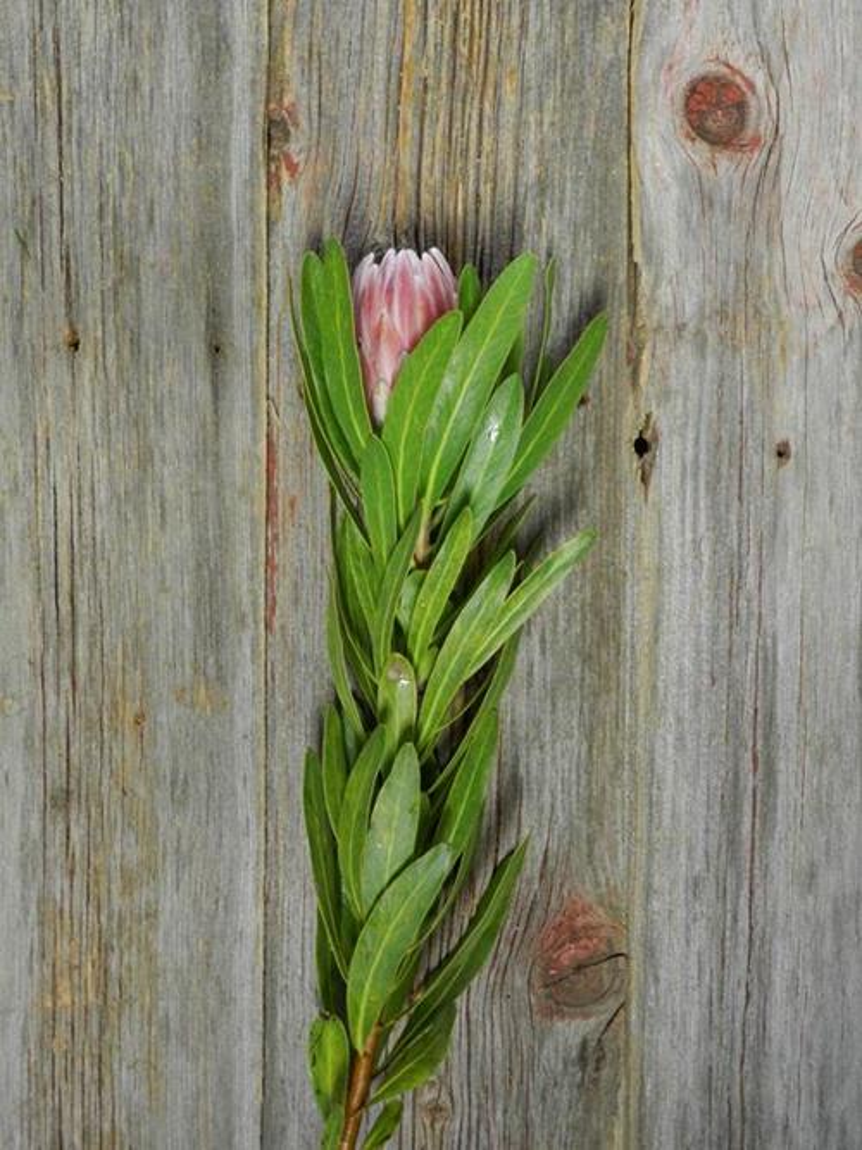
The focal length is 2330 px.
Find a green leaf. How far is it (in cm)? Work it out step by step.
Pixel: (474, 371)
Endpoints: (428, 504), (526, 252)
Span in pixels = sqrt((526 - 428)**2 + (504 - 252)**2) = 270 px
Real span ~ 10.6 cm
Depth = focal length * real span / span in pixels = 2330 * 10.6 / 270 = 91.5 cm
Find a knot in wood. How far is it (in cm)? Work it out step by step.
Pixel: (580, 964)
Endpoints: (568, 1018), (592, 904)
Span in pixels = sqrt((592 - 568)**2 + (1018 - 904)**2) = 116 px
Real span ~ 5.1 cm
Depth = focal length * real span / span in pixels = 2330 * 5.1 / 116 = 102.4 cm
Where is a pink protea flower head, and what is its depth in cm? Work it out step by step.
Pixel: (397, 314)
Endpoints: (371, 416), (431, 249)
Span in pixels = sqrt((431 - 371)**2 + (416 - 249)**2) = 177 px
Real span ~ 7.0 cm
Depth = focal length * real span / span in pixels = 2330 * 7.0 / 177 = 92.1 cm
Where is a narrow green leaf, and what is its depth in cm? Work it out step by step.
Pixel: (319, 430)
Endpoints: (290, 295), (357, 521)
Span in pixels = sqrt((357 - 290)**2 + (521 - 295)**2) = 236 px
Real span ~ 9.6 cm
Depth = focal length * real span / span in pixels = 2330 * 9.6 / 236 = 94.8 cm
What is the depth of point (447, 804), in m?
0.944
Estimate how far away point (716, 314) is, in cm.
100.8
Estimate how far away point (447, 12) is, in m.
0.988
